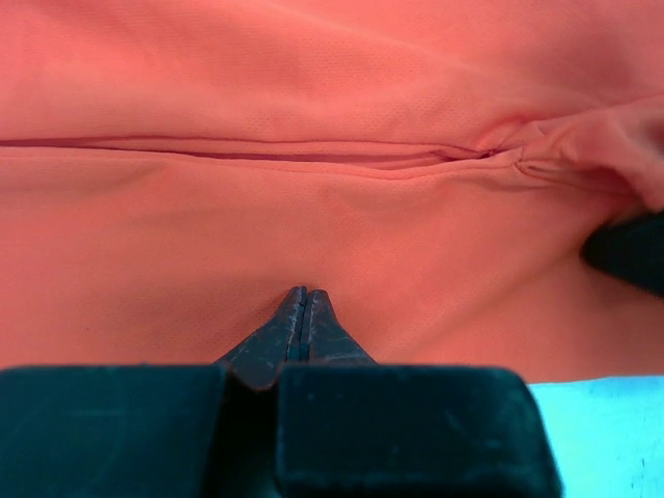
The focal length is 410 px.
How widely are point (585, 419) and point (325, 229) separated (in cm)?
13.3

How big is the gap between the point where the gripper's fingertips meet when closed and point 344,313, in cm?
1.4

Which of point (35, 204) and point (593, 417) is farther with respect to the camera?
point (593, 417)

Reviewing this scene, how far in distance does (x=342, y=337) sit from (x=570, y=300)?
0.397 feet

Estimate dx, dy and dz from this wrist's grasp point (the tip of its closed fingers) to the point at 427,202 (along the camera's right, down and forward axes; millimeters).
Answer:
(45, -36, 6)

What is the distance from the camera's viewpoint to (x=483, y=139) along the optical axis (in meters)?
0.160

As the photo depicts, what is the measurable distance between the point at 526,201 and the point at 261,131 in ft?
0.353

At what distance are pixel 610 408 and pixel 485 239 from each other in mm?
91

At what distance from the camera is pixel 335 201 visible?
0.483 ft

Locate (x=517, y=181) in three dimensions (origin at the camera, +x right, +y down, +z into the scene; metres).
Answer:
(0.076, -0.028, 0.159)

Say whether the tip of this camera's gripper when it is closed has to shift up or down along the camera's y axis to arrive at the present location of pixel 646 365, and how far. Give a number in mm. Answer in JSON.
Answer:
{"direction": "down", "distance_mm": 31}

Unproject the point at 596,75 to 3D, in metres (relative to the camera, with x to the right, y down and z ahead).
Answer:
(0.115, -0.075, 0.170)

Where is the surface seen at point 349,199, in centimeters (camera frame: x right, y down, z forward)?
(0.9, -1.9, 14.8)

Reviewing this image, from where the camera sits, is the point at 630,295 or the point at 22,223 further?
the point at 630,295

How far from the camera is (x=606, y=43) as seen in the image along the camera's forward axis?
6.68 inches

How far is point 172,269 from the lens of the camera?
0.469 feet

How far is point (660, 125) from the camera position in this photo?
16.3 centimetres

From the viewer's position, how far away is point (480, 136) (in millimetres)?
159

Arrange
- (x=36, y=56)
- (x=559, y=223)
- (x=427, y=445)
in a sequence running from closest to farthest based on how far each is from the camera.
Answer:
(x=427, y=445), (x=36, y=56), (x=559, y=223)

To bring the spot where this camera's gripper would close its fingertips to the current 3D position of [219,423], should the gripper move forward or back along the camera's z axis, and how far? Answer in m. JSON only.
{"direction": "back", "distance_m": 0.109}

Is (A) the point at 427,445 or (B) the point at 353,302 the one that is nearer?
(A) the point at 427,445

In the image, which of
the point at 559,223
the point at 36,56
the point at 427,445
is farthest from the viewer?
the point at 559,223

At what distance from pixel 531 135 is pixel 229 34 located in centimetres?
12.1

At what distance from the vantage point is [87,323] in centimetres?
14.1

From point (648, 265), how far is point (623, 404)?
68mm

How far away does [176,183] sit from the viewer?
5.59 inches

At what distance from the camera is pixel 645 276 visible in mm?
143
